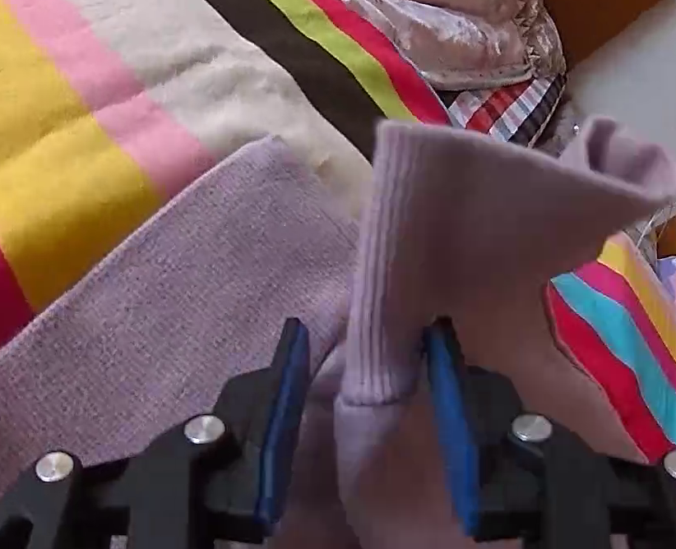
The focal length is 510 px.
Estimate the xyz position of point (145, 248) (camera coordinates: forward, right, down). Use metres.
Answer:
(0.119, -0.047, -0.005)

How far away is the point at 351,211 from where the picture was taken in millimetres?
169

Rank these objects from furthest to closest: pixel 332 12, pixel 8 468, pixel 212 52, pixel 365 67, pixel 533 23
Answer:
pixel 533 23 → pixel 332 12 → pixel 365 67 → pixel 212 52 → pixel 8 468

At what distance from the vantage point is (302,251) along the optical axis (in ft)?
0.472

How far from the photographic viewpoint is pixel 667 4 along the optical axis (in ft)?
3.497

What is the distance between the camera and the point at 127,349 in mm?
109

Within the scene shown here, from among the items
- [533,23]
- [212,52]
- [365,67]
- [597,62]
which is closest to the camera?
[212,52]

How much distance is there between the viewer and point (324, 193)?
0.536ft

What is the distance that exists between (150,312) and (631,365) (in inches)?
13.87

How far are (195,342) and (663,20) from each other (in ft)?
5.105

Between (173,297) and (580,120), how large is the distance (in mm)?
1447

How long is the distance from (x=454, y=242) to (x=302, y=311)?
4.7 cm

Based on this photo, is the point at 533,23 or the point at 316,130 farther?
the point at 533,23

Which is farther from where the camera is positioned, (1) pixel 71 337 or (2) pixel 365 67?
(2) pixel 365 67

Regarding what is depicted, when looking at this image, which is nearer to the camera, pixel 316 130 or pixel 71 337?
pixel 71 337

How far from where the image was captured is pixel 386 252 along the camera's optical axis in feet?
0.354

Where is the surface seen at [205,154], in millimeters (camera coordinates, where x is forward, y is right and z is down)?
(142, -39, -34)

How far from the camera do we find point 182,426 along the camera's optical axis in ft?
0.269

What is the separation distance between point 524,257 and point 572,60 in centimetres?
145.1

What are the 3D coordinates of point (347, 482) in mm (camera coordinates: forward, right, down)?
(122, 2, 53)

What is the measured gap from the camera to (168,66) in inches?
5.97

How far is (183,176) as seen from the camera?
0.134m
